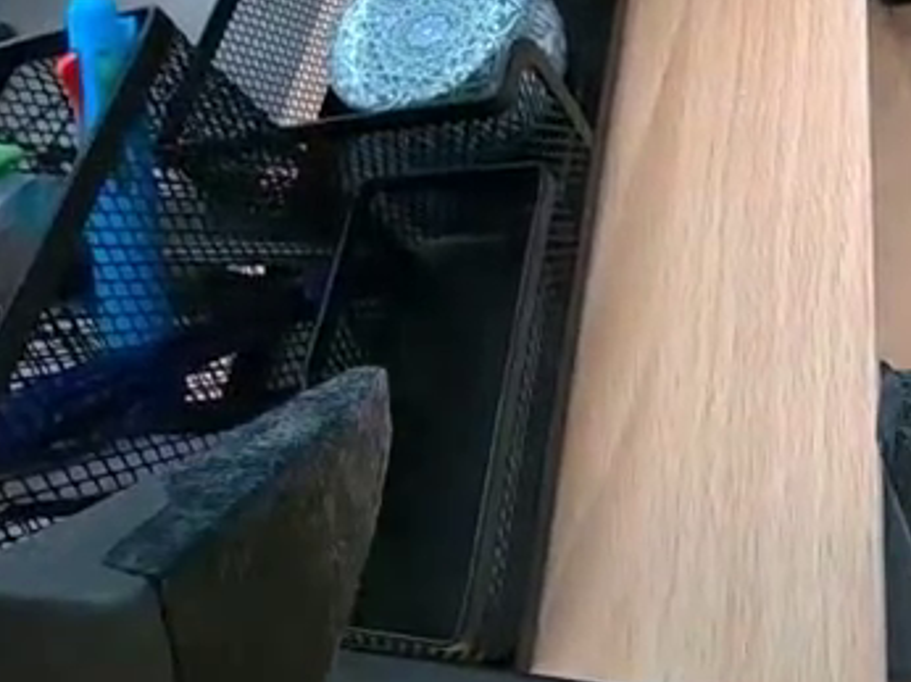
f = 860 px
(1) Distance of the organizer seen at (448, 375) from the gripper fingertips?
Solution: About 101 millimetres.
(2) To line the hand up with the round blue-grey disc, how far left or right, and how far up or down?
Solution: 41 millimetres to the left, 40 millimetres up.
(3) Along the gripper's forward direction, how far do the fingertips have left to the round blue-grey disc?
Solution: About 132 millimetres.
